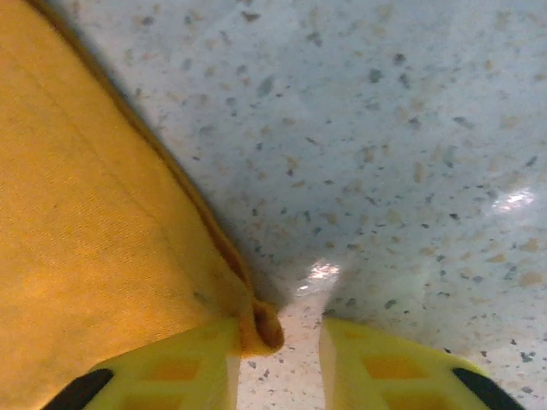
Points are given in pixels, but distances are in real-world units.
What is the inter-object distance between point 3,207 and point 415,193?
100mm

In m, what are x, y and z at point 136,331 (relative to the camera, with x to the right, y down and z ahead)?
(-0.040, 0.036, 0.097)

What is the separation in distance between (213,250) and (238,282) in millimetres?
10

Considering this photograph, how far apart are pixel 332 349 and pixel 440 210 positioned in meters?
0.04

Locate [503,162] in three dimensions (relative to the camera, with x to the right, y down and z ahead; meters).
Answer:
(0.044, -0.008, 0.063)

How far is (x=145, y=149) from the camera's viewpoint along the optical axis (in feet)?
0.25

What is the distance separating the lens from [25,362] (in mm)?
115

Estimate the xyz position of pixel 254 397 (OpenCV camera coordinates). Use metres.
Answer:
(-0.006, 0.064, 0.111)

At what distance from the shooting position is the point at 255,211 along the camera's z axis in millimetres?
80

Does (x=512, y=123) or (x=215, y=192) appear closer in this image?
(x=512, y=123)

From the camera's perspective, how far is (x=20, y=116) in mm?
77

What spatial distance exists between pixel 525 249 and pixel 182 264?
76 millimetres

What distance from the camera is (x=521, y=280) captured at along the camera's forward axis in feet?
0.24

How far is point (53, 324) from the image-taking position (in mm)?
104

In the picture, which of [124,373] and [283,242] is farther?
[283,242]

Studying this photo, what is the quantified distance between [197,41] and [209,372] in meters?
0.06

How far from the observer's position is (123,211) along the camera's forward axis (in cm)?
8.0

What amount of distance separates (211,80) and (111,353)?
3.48 inches

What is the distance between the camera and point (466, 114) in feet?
0.20

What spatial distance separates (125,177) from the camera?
0.254ft
